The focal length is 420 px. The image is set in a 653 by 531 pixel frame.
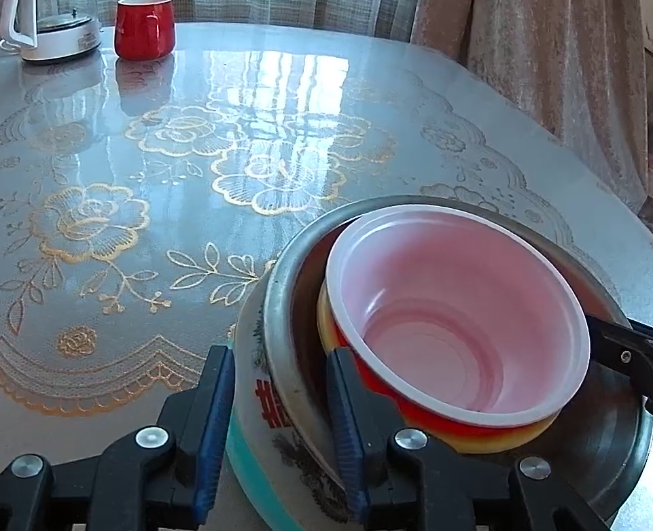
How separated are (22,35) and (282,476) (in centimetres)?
62.5

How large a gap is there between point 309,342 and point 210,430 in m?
0.060

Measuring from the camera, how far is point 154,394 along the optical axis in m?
0.184

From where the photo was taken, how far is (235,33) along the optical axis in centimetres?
66.3

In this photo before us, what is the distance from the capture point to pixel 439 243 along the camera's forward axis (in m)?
0.198

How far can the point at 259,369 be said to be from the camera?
15.5 centimetres

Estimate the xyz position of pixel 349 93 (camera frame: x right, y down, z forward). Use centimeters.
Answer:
(3.4, -22.3, 51.4)

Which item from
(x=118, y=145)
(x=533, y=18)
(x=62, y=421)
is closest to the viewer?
(x=62, y=421)

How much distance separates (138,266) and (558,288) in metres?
0.233

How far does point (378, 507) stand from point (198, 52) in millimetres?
639

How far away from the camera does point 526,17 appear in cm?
80.3

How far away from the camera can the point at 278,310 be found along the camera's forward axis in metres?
0.143

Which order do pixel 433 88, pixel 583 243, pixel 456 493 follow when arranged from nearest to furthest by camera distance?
pixel 456 493
pixel 583 243
pixel 433 88

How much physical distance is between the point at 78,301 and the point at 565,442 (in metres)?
0.255

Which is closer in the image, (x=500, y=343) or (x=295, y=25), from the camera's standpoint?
(x=500, y=343)

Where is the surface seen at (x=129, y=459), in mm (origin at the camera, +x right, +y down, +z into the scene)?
(-37, 38, 68)

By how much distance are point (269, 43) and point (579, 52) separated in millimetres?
928

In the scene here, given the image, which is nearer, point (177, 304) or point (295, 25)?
point (177, 304)

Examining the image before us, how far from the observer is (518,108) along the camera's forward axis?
0.651 metres

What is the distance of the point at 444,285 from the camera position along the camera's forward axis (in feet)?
0.665

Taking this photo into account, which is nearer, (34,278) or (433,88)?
(34,278)

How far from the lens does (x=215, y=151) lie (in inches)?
13.83

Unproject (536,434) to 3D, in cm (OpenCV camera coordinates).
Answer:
(7.7, 6.1, 12.8)
